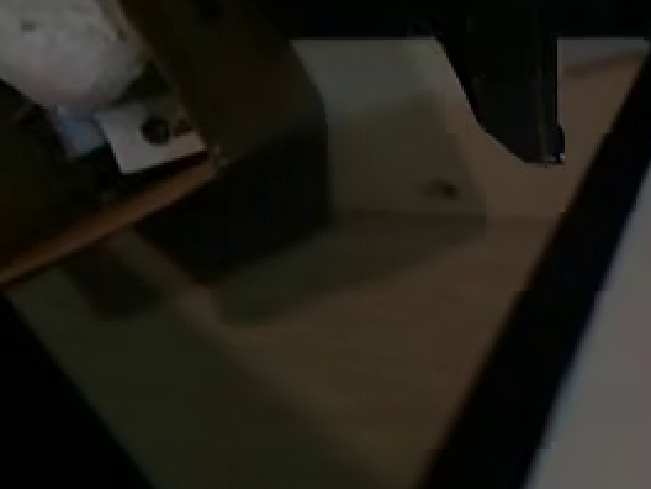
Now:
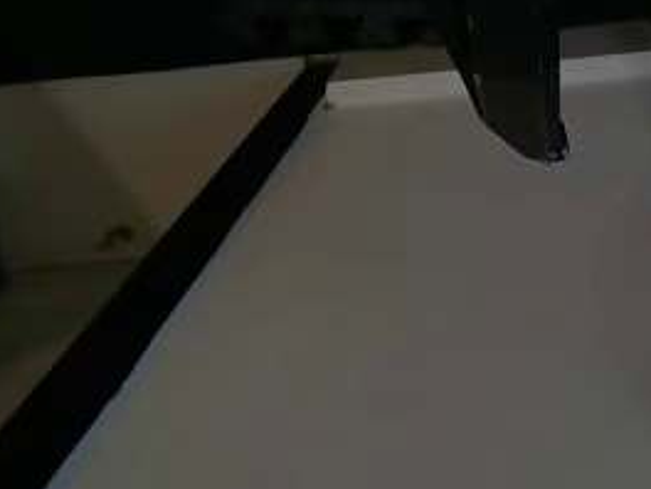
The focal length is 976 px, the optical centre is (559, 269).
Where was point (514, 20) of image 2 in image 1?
on the gripper
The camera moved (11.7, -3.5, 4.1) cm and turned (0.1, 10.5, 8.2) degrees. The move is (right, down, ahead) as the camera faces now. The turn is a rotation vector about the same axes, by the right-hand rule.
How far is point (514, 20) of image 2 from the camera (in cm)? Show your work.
Same point in image 1: it moves with the camera, so can't triangulate
Estimated depth ≈ 9.5 cm
